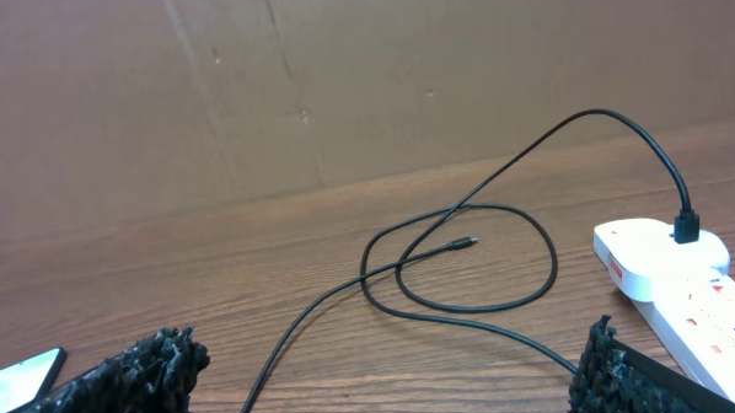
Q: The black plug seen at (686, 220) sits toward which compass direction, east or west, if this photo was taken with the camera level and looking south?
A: west
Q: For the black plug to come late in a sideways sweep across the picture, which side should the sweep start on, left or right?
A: left
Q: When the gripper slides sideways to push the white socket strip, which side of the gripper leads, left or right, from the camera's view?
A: right
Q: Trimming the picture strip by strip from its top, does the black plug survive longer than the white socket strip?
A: no
